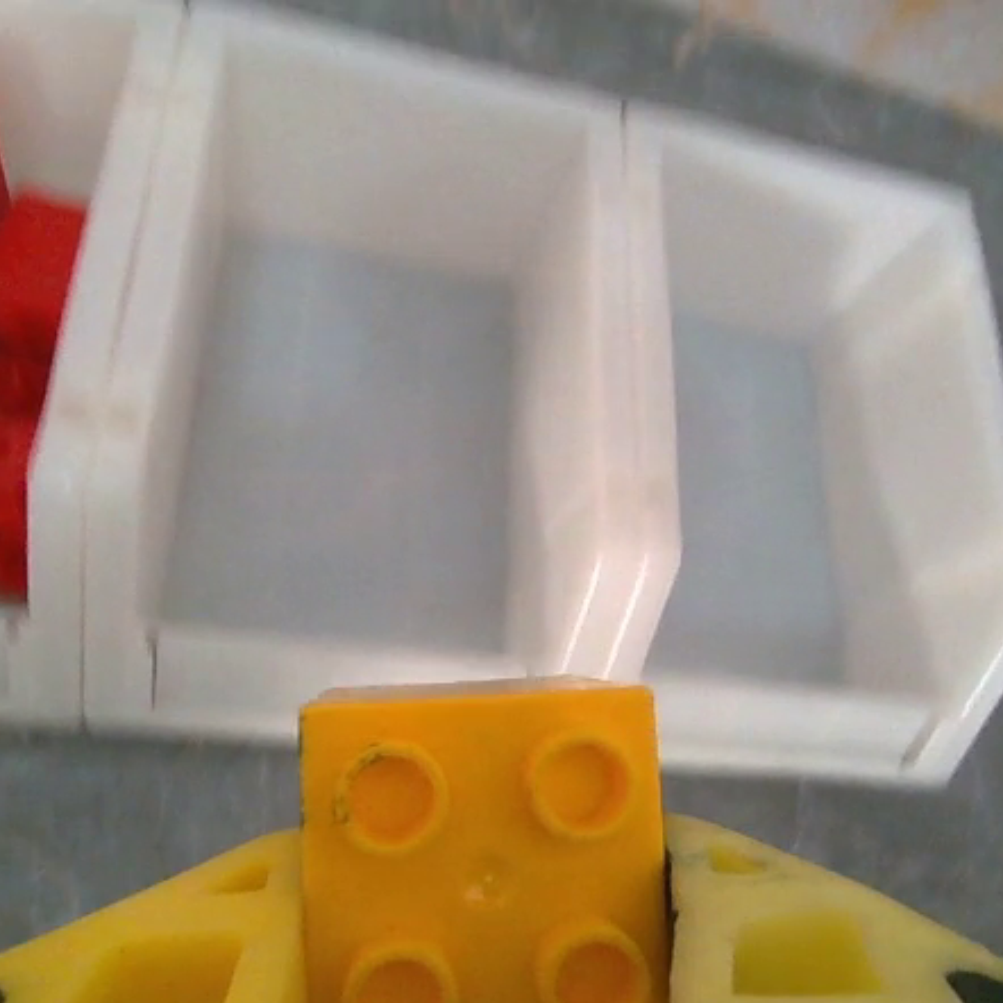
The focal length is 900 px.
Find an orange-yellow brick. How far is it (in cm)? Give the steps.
Position in the image: (486, 849)
Endpoints: (305, 889), (660, 870)
Size in the image = √((660 − 305)² + (889 − 870)²) = 356 px
Actual size ≈ 3.1 cm
Distance = focal length × actual size ÷ size in the image = 900 × 3.1 ÷ 356 = 7.8 cm
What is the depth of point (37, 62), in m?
0.235
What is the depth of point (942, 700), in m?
0.256
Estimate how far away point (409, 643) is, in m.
0.265
